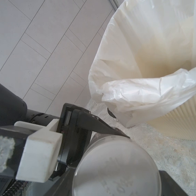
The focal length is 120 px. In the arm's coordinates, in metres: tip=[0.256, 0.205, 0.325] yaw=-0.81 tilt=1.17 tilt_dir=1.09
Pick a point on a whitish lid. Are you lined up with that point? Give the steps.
Whitish lid: pixel (115, 171)
Where the gripper would land, going straight down: (115, 175)
Offset right in the picture ≈ 0.011 m
Offset up in the picture ≈ 0.001 m
Picture right, in the arm's axes = (cos(yaw), sin(yaw)) = (cos(-0.81), sin(-0.81)) = (0.689, -0.724)
Picture up, in the arm's axes = (-sin(yaw), cos(yaw)) = (0.724, 0.689)
Move = offset right × picture right + offset up × picture up = 0.011 × (0.689, -0.724) + 0.001 × (0.724, 0.689) = (0.008, -0.007) m
New position = tip + move = (0.256, 0.205) + (0.008, -0.007) = (0.264, 0.198) m
Distance to move = √(0.008² + (-0.007)²) = 0.011 m
Lined up (within 0.02 m)? 0.011 < 0.02, so yes
